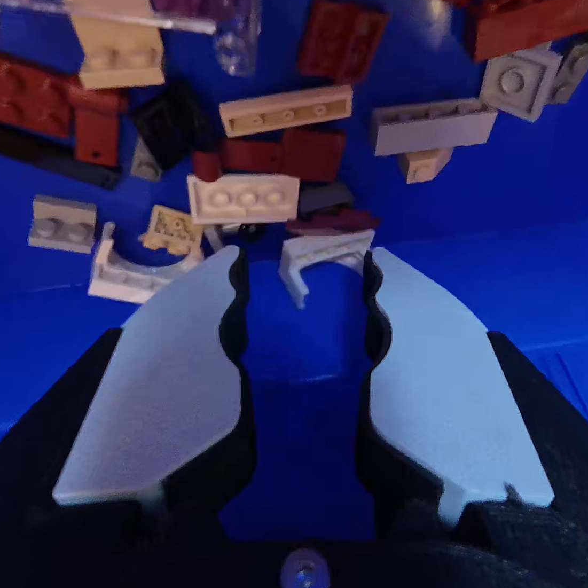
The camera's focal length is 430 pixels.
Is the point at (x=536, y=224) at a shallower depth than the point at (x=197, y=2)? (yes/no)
no
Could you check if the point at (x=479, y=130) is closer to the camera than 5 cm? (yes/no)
no
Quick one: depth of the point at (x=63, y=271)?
15.5 cm
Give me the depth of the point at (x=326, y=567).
5.2 cm
